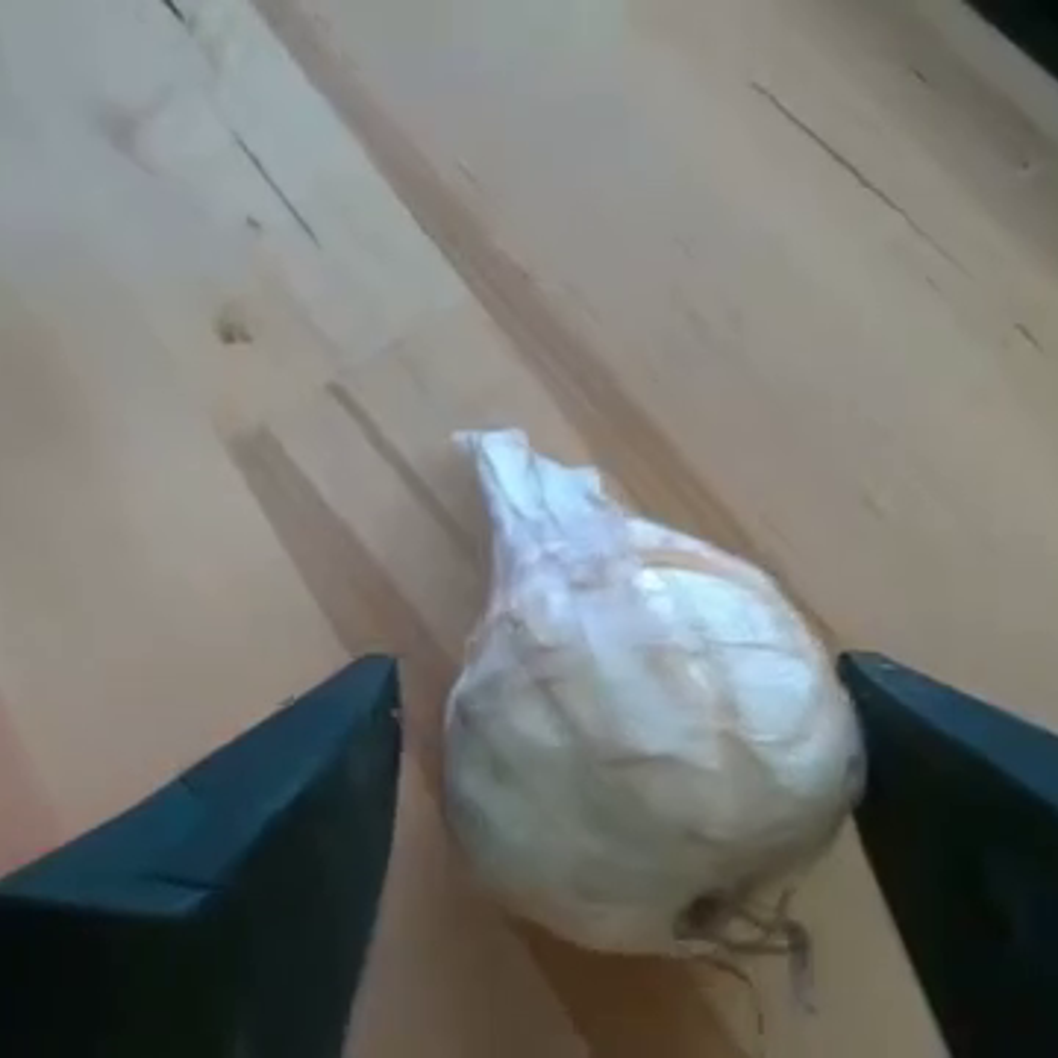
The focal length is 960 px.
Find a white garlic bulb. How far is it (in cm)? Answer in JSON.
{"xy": [656, 768], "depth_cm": 8.3}
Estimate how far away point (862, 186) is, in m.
0.146
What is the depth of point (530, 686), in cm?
8.9
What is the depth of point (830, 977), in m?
0.112
